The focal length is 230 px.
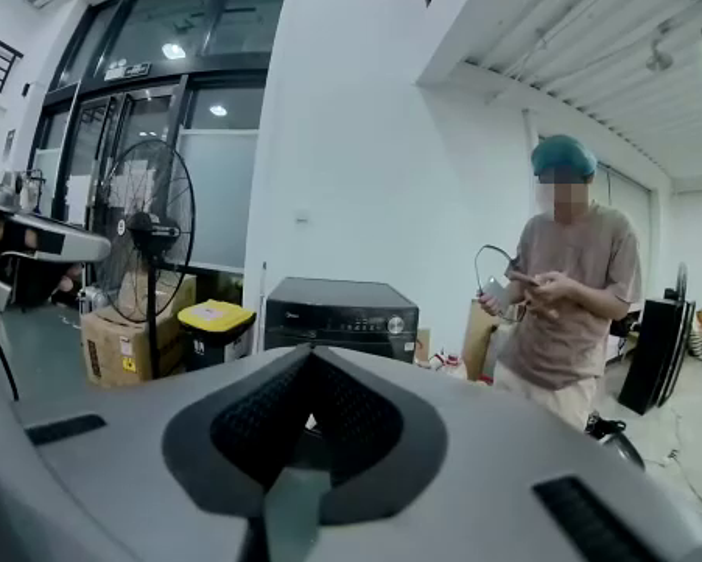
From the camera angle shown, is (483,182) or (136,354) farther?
(483,182)

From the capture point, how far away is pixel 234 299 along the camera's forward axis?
2.07m

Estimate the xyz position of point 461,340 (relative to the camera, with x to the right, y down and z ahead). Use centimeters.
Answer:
(89.3, 49.4, 188.5)

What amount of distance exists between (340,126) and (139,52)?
270.0 centimetres

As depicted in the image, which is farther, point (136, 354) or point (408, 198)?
point (408, 198)

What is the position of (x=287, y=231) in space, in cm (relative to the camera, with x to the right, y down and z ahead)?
(-43.3, -33.4, 153.6)

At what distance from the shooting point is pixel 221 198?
5.692 ft

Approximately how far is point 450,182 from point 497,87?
1.05 m

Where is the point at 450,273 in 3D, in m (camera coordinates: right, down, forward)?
(0.752, -0.043, 1.757)

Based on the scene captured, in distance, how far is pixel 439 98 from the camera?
1498 millimetres

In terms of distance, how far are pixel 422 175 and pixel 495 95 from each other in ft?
3.49

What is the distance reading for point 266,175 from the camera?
1.43 meters

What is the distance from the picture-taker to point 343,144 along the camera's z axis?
147.1cm

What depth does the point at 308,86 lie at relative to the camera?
4.429ft

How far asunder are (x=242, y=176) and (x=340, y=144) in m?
0.90

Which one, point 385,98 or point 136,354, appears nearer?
point 136,354

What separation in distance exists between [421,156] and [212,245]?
1852mm

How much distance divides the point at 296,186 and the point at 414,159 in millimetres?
884

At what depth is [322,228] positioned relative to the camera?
1.56 m

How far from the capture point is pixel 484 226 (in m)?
1.74

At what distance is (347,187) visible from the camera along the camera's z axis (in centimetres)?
153.5
